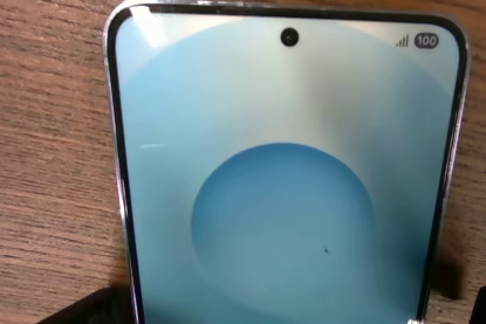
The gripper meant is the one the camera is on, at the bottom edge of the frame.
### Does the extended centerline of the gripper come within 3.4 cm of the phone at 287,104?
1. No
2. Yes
1.

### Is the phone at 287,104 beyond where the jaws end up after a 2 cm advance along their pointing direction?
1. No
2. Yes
1.

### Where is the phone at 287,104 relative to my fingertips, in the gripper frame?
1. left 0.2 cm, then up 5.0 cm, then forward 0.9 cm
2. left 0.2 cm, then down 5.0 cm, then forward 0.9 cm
1.

